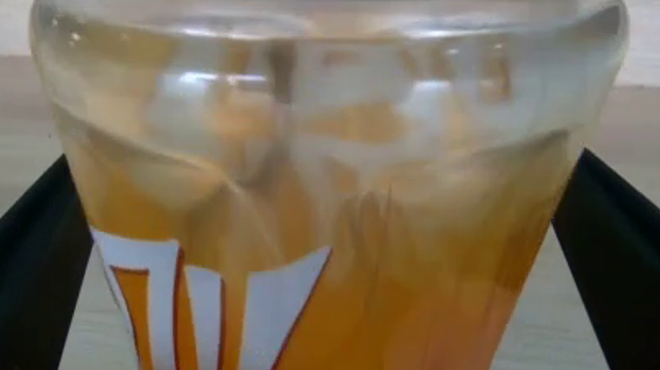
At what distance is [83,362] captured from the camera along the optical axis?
205 millimetres

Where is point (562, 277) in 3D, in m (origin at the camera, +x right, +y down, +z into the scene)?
(0.106, 0.042, 0.259)

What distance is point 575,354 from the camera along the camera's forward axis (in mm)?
222

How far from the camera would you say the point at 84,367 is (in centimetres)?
20.3

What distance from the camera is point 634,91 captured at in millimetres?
439

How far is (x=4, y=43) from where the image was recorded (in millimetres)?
497

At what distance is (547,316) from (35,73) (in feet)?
1.461

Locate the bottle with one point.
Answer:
(321, 206)

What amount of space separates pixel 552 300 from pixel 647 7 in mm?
286

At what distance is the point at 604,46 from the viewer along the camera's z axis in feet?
1.426

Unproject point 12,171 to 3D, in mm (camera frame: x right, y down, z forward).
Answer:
(-197, -8, 320)

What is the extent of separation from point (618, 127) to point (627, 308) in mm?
335

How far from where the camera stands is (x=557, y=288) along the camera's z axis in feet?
0.827

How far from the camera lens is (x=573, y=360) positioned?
0.719 feet
